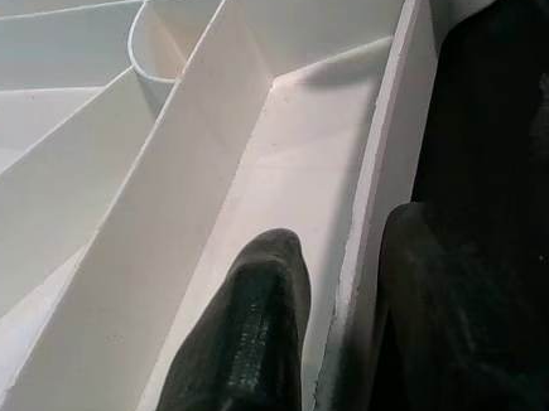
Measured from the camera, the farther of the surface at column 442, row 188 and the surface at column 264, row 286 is the surface at column 442, row 188.
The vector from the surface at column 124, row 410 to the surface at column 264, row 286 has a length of 6 cm.
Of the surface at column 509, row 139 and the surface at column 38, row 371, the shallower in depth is the surface at column 38, row 371.
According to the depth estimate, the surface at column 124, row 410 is 12 cm from the camera.
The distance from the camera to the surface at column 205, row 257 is 15 cm.
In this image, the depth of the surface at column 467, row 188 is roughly 13 cm.
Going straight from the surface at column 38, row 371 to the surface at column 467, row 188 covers 11 cm.
